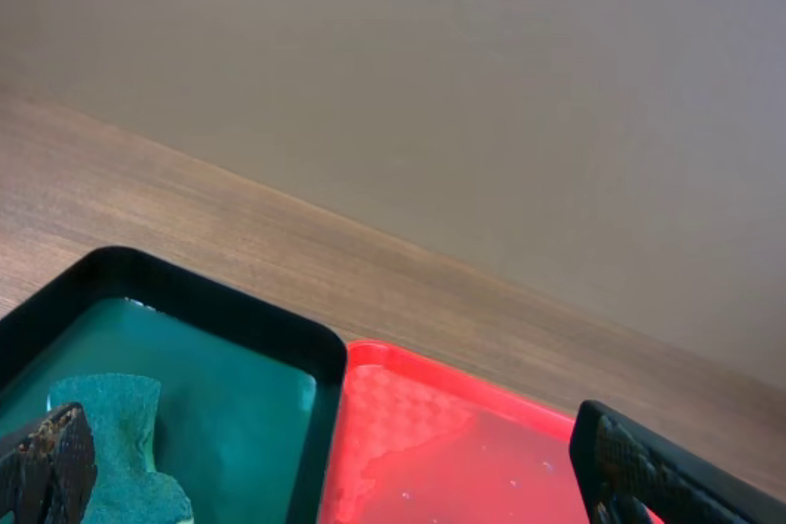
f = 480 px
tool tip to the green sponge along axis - 7.1 centimeters
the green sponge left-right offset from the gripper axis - 8.5 centimeters left
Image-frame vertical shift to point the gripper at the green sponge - Down
